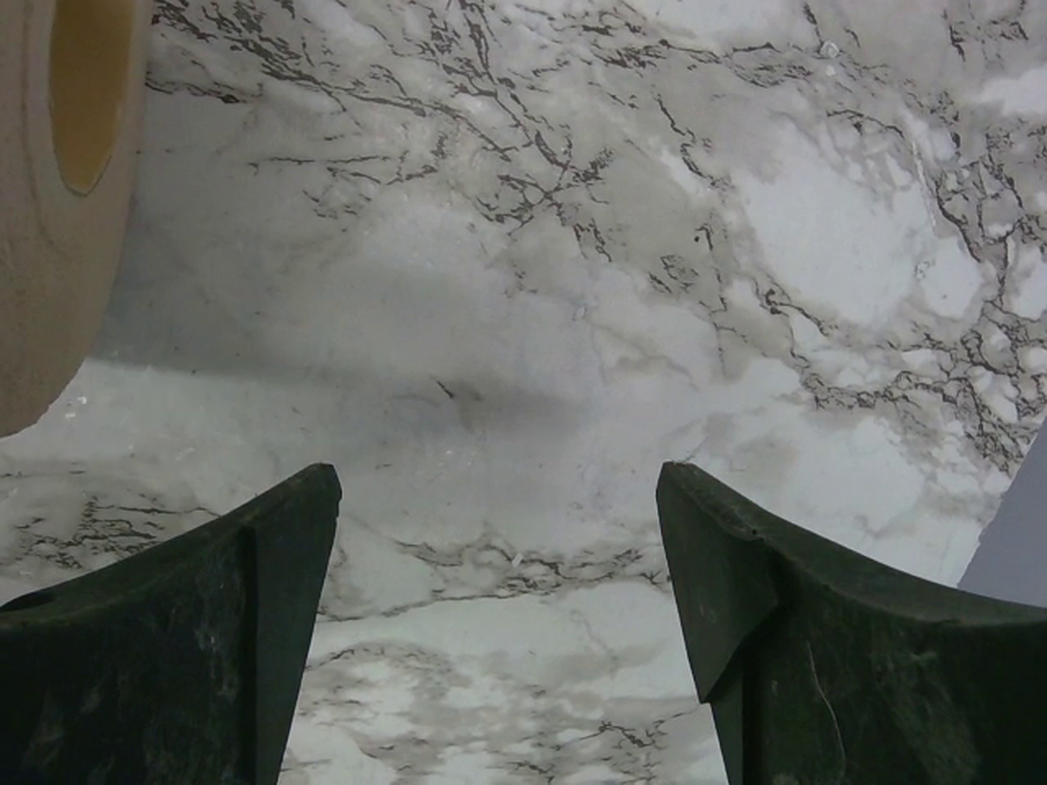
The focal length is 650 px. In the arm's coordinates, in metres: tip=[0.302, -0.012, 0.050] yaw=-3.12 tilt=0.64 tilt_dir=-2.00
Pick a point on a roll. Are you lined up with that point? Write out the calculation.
Roll: at (71, 53)
Where the gripper would land if it went straight down: (460, 422)
Offset right in the image: about -0.067 m
Offset up in the image: about 0.081 m
Image right, in the arm's axes = (cos(yaw), sin(yaw)) = (cos(-3.12), sin(-3.12)) = (-1.000, -0.022)
Image up, in the arm's axes = (-sin(yaw), cos(yaw)) = (0.022, -1.000)
Move = offset right * image right + offset up * image up = -0.067 * (-1.000, -0.022) + 0.081 * (0.022, -1.000) = (0.069, -0.080) m
New position = tip + move = (0.302, -0.012) + (0.069, -0.080) = (0.371, -0.092) m
Distance to move = sqrt(0.069^2 + (-0.080)^2) = 0.106 m
Lined up (within 0.02 m)? 0.106 >= 0.02, so no
